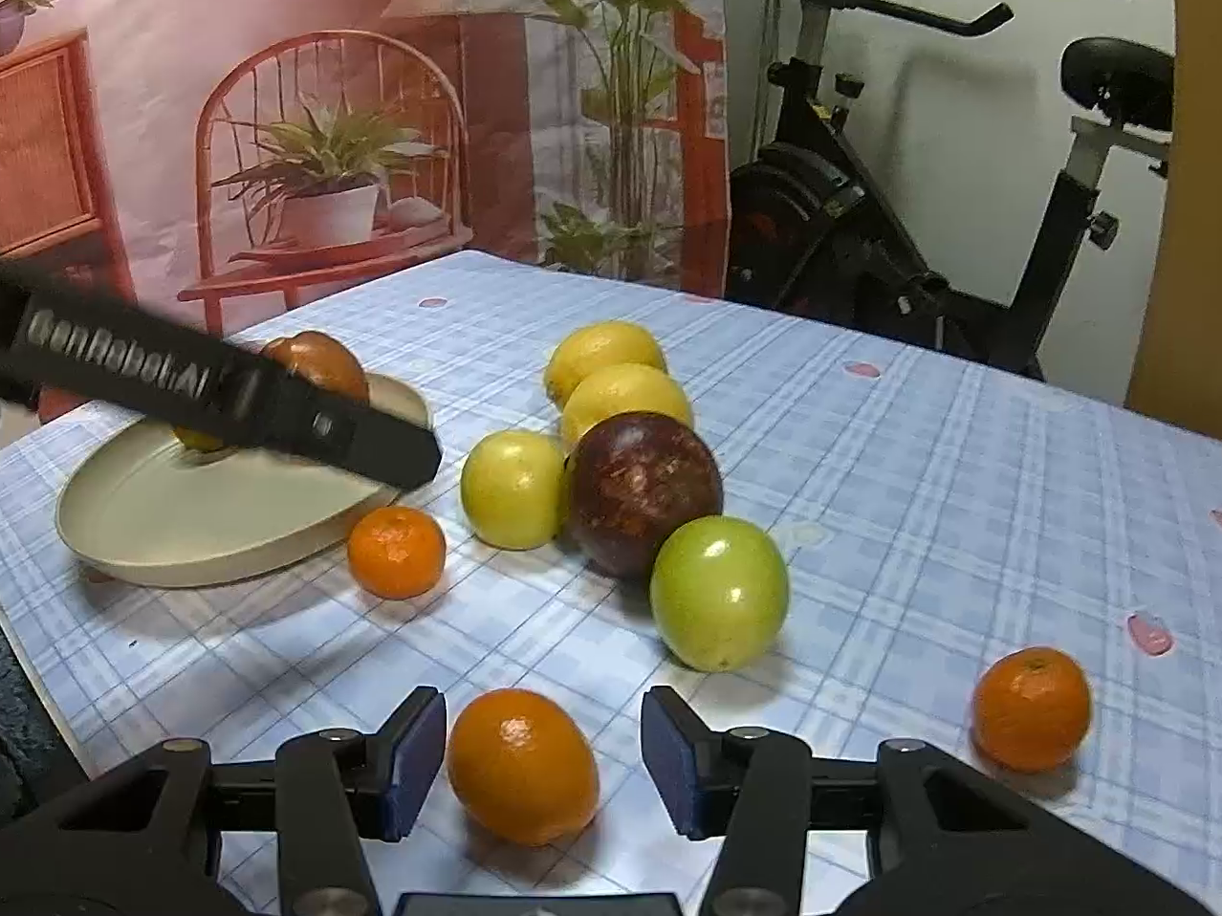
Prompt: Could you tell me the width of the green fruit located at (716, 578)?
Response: About 4.3 centimeters

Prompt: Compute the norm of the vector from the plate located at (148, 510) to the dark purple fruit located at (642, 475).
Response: About 24.0 centimeters

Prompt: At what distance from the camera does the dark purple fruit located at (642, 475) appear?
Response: About 23.7 centimeters

